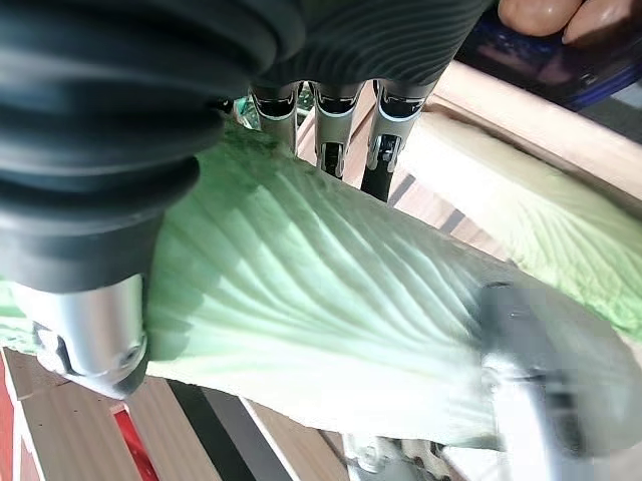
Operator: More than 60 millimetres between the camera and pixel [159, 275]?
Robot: yes
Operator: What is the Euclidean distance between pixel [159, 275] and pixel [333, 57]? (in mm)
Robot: 74
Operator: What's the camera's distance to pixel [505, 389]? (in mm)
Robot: 94
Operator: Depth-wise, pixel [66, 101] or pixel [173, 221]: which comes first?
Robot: pixel [66, 101]
